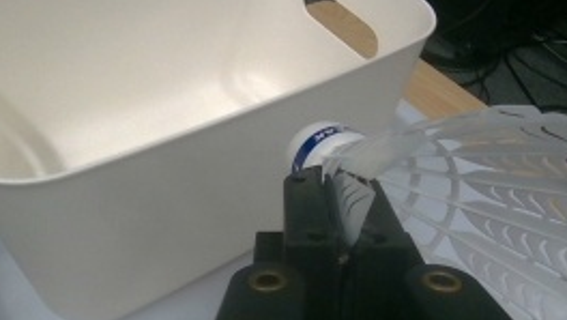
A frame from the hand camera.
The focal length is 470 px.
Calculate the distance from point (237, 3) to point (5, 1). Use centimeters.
17.1
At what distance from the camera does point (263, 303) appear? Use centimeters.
6.7
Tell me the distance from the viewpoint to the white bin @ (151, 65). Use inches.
14.8
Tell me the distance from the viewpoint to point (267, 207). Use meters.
0.277
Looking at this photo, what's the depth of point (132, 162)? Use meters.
0.178
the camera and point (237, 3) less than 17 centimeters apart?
no
